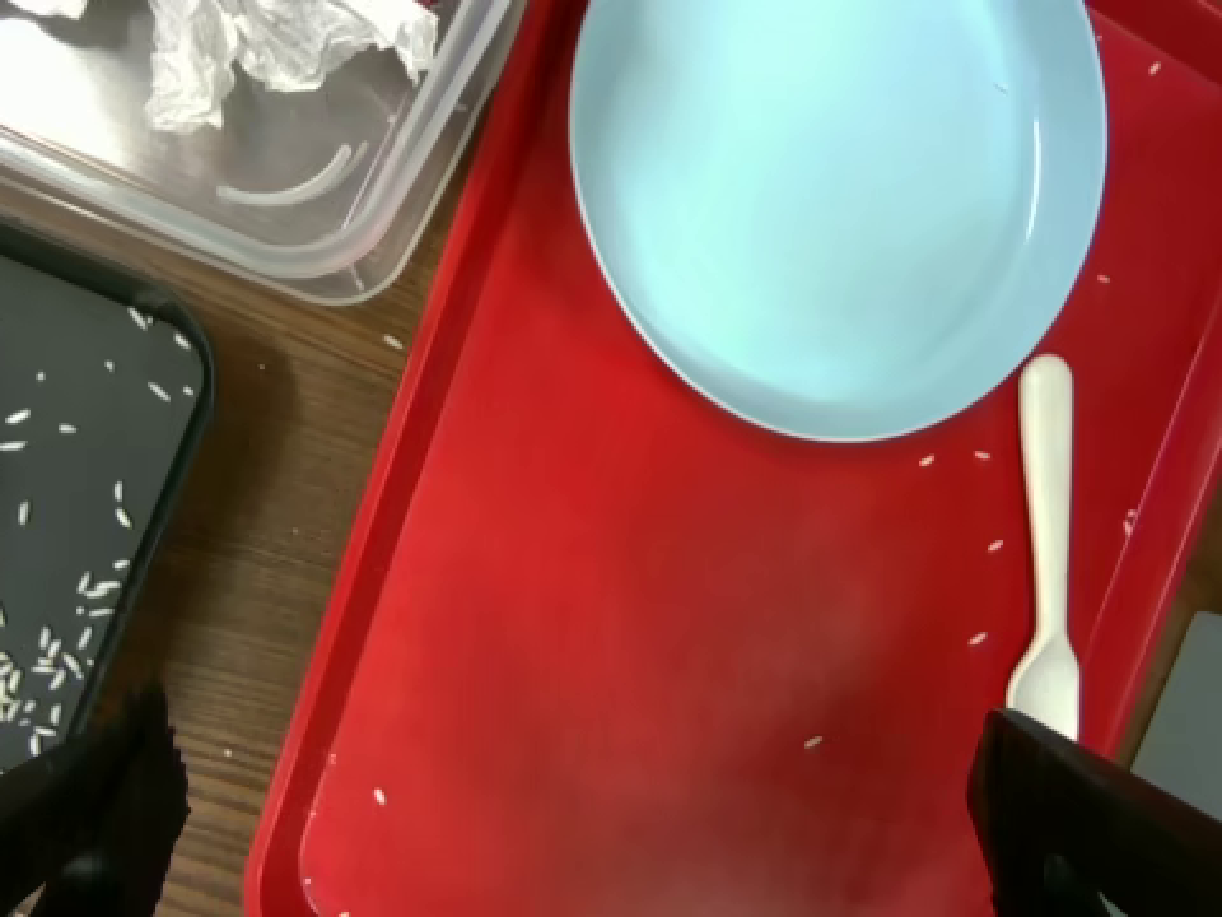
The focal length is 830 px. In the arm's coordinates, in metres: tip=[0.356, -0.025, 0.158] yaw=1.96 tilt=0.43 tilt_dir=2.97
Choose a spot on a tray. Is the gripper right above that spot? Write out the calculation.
Tray: pixel (673, 635)
Where the gripper would land: (445, 517)
Error right in the image ≈ 0.076 m
Error up in the image ≈ -0.043 m
Image right, in the arm's axes = (cos(yaw), sin(yaw)) = (cos(1.96), sin(1.96)) = (-0.379, 0.925)
Image up, in the arm's axes = (-sin(yaw), cos(yaw)) = (-0.925, -0.379)
Move = error right × image right + error up × image up = 0.076 × (-0.379, 0.925) + (-0.043) × (-0.925, -0.379) = (0.011, 0.087) m
New position = tip + move = (0.356, -0.025) + (0.011, 0.087) = (0.367, 0.062) m
Distance to move = √(0.011² + 0.087²) = 0.088 m
Lined up (within 0.02 m)? 0.088 ≥ 0.02, so no
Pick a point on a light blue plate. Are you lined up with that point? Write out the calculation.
Light blue plate: pixel (838, 151)
Where the gripper would land: (445, 517)
Error right in the image ≈ 0.129 m
Error up in the image ≈ 0.119 m
Image right, in the arm's axes = (cos(yaw), sin(yaw)) = (cos(1.96), sin(1.96)) = (-0.379, 0.925)
Image up, in the arm's axes = (-sin(yaw), cos(yaw)) = (-0.925, -0.379)
Move = error right × image right + error up × image up = 0.129 × (-0.379, 0.925) + 0.119 × (-0.925, -0.379) = (-0.159, 0.074) m
New position = tip + move = (0.356, -0.025) + (-0.159, 0.074) = (0.197, 0.049) m
Distance to move = √((-0.159)² + 0.074²) = 0.175 m
Lined up (within 0.02 m)? 0.175 ≥ 0.02, so no
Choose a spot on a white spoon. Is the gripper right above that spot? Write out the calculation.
White spoon: pixel (1042, 691)
Where the gripper would land: (445, 517)
Error right in the image ≈ 0.224 m
Error up in the image ≈ -0.073 m
Image right, in the arm's axes = (cos(yaw), sin(yaw)) = (cos(1.96), sin(1.96)) = (-0.379, 0.925)
Image up, in the arm's axes = (-sin(yaw), cos(yaw)) = (-0.925, -0.379)
Move = error right × image right + error up × image up = 0.224 × (-0.379, 0.925) + (-0.073) × (-0.925, -0.379) = (-0.017, 0.235) m
New position = tip + move = (0.356, -0.025) + (-0.017, 0.235) = (0.339, 0.210) m
Distance to move = √((-0.017)² + 0.235²) = 0.236 m
Lined up (within 0.02 m)? 0.236 ≥ 0.02, so no
